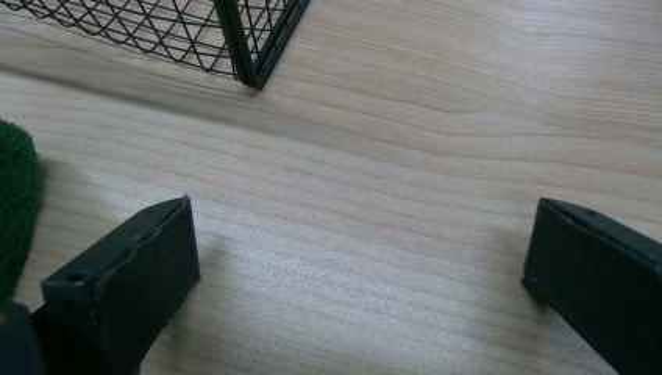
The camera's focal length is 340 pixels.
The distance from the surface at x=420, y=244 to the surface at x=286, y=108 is 6.6 centimetres.
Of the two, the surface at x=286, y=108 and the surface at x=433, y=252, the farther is the surface at x=286, y=108.
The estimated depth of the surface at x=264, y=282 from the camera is 9.6 centimetres.
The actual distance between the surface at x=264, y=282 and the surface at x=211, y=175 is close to 4.0 centimetres.
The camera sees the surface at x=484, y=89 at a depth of 12.6 centimetres.
